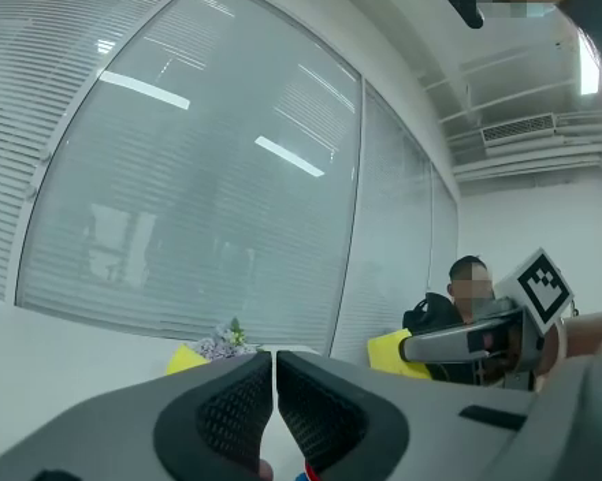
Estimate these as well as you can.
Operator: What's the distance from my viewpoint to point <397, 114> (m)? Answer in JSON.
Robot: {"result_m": 1.471}
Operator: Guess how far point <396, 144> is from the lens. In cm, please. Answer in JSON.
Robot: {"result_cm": 139.3}
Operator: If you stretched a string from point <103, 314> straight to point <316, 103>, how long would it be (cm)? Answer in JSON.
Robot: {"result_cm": 112.3}
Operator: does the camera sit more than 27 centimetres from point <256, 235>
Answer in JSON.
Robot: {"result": true}
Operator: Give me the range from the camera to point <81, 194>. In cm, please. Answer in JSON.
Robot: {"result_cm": 33.3}
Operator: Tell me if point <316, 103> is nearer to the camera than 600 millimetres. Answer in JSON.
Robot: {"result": false}
